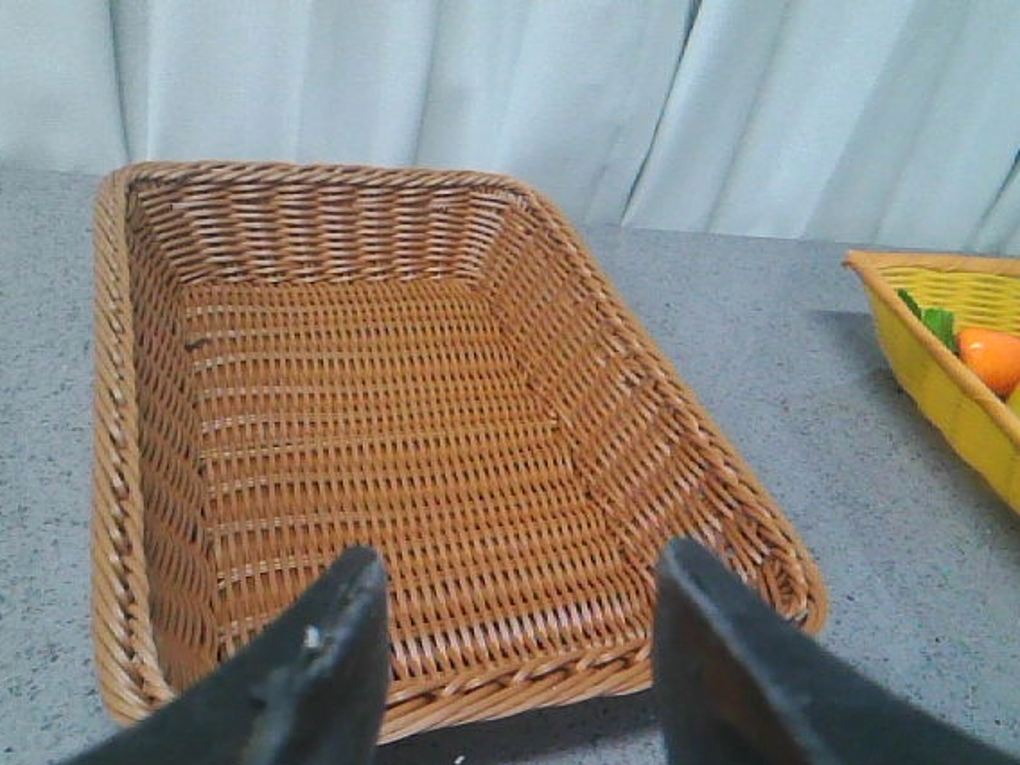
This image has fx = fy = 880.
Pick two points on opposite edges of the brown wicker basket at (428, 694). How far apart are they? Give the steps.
Actual size ≈ 23.9 cm
Edge pixels: (96, 449), (739, 457)
Size in the image = √((739 − 96)² + (457 − 449)²) = 643 px
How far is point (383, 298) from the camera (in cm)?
49.0
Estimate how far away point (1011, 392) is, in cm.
53.8
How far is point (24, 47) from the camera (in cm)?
48.5
